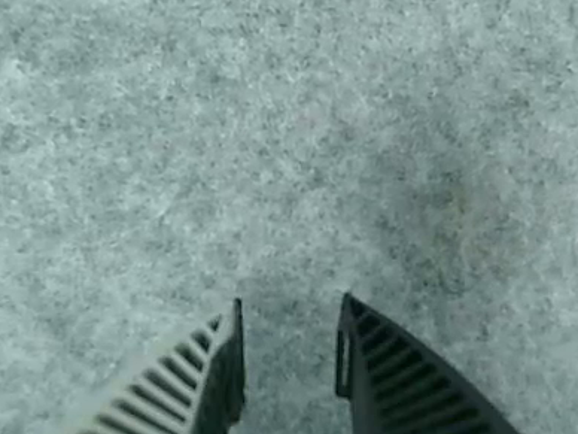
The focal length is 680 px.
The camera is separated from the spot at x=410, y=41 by 153 mm.
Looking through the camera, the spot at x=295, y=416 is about 144 mm away.
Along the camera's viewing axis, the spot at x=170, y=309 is 140 mm out.
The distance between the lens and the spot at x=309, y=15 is 149 mm.
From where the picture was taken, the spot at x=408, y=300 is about 150 mm away.
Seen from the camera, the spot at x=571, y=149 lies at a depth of 158 mm.
